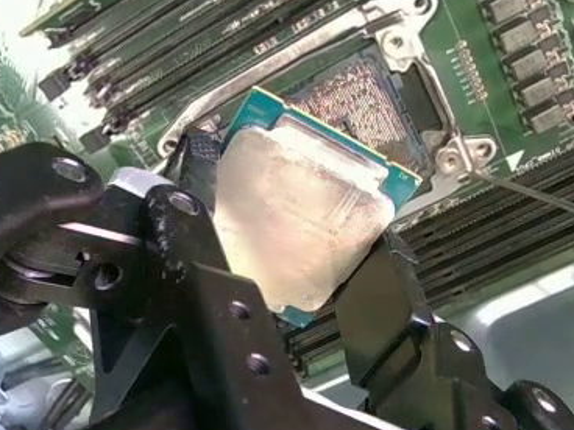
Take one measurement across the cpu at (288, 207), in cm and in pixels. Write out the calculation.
Physical size ~ 4.1 cm
Opposite edges: (218, 164), (363, 254)
Size in pixels = sqrt((363 - 218)**2 + (254 - 164)**2) = 171 px
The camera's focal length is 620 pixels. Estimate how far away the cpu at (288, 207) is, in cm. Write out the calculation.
Distance = focal length * physical size / size in pixels = 620 * 4.1 / 171 = 14.9 cm
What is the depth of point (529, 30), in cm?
19.0
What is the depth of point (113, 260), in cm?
10.5
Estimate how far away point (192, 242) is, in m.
0.101
